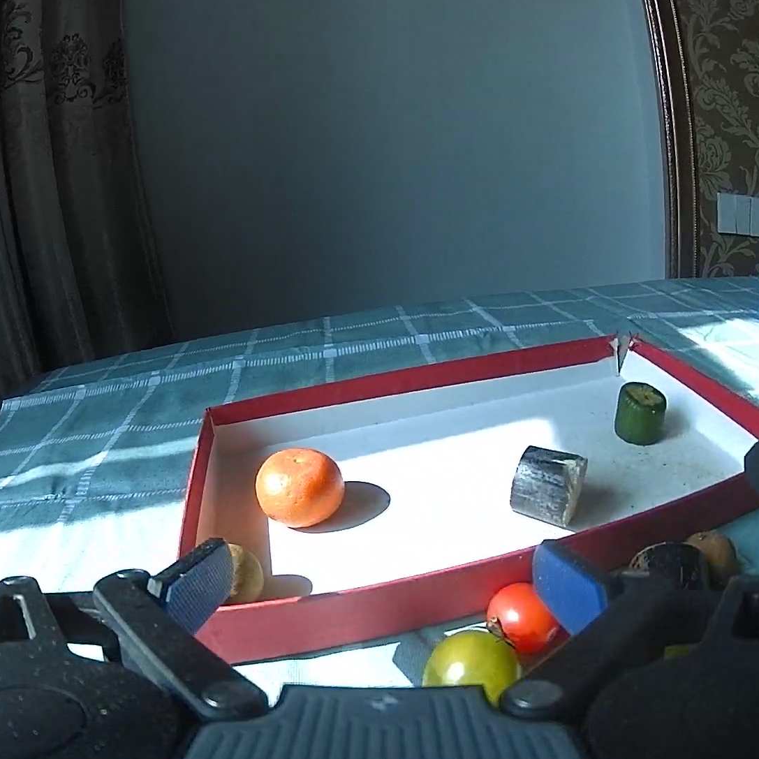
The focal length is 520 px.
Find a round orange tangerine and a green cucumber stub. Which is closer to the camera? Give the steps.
Round orange tangerine: at (299, 484), depth ≈ 24.7 cm
Green cucumber stub: at (640, 412), depth ≈ 28.7 cm
Comparison: 24.7 < 28.7
Answer: round orange tangerine
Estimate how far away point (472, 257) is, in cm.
113.4
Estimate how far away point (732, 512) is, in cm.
21.4
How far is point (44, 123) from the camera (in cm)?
72.4
